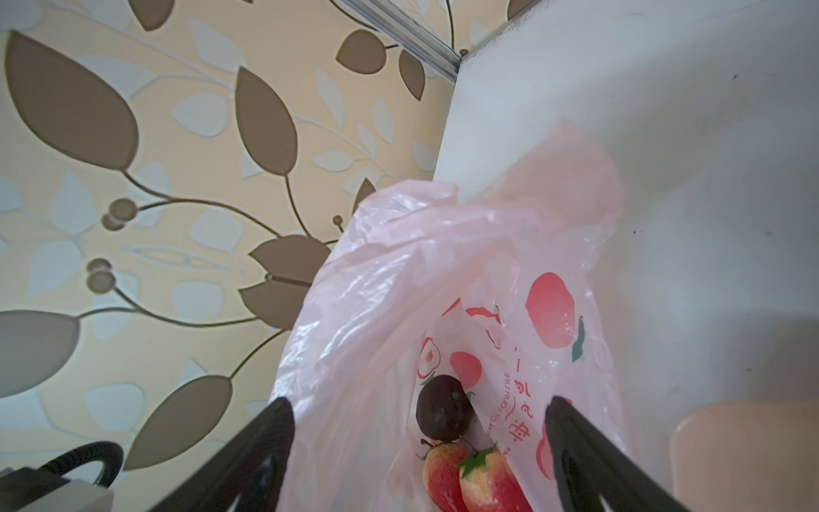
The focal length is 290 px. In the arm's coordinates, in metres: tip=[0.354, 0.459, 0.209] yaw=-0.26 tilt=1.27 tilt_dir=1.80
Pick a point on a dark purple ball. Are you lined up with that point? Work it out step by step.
Dark purple ball: pixel (442, 412)
Where the gripper would land if lowered vertically: (661, 419)
Offset right in the picture ≈ -0.179 m
Offset up in the picture ≈ 0.010 m
Picture right, in the arm's axes = (cos(yaw), sin(yaw)) = (cos(-0.26), sin(-0.26)) = (0.966, -0.257)
Picture up, in the arm's axes = (-sin(yaw), cos(yaw)) = (0.257, 0.966)
Move = offset right × picture right + offset up × picture up = -0.179 × (0.966, -0.257) + 0.010 × (0.257, 0.966) = (-0.170, 0.056) m
Goal = tip + move = (0.354, 0.459) + (-0.170, 0.056) = (0.184, 0.515) m
Length of the move = √((-0.170)² + 0.056²) = 0.179 m
Lined up (within 0.02 m)? 0.179 ≥ 0.02, so no
